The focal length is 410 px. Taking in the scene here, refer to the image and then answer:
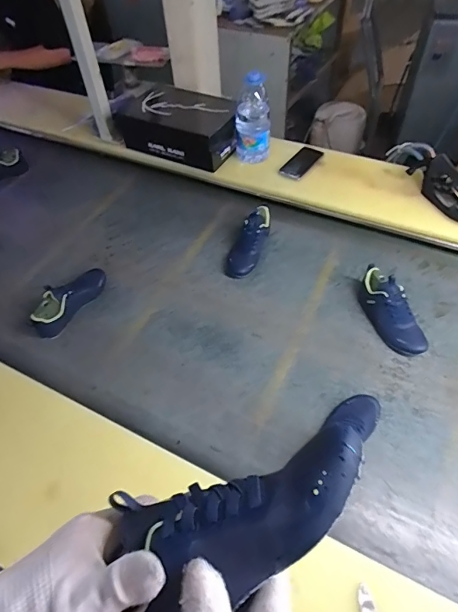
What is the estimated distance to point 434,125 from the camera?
2002 mm

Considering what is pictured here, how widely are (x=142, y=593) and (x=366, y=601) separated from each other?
0.480 m

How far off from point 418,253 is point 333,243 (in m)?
0.223

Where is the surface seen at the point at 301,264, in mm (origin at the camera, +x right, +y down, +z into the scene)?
(190, -108, 1082)

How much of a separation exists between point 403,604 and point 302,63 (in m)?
2.745

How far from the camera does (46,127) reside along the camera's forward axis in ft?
4.848

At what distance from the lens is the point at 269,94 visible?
7.184ft

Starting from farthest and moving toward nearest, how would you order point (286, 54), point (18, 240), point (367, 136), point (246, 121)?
point (367, 136), point (286, 54), point (246, 121), point (18, 240)

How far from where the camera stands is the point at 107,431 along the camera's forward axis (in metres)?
0.847

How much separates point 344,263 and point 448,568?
2.242 ft

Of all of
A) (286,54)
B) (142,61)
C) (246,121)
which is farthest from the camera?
(286,54)

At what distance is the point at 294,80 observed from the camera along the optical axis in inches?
98.91

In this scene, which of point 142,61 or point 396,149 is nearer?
point 396,149

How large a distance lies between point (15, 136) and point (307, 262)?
1138 mm

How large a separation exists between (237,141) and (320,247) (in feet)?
1.564

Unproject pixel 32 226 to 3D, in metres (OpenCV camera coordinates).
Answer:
(-0.550, -0.222, 1.152)

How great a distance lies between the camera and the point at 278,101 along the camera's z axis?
223.2 centimetres

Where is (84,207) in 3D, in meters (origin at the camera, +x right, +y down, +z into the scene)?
(-0.439, -0.300, 1.245)

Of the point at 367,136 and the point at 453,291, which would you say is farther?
the point at 367,136

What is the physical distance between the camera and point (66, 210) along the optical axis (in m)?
1.230

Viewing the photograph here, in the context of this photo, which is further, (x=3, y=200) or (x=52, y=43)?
(x=52, y=43)

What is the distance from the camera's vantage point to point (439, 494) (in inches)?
28.43

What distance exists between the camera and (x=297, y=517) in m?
0.259
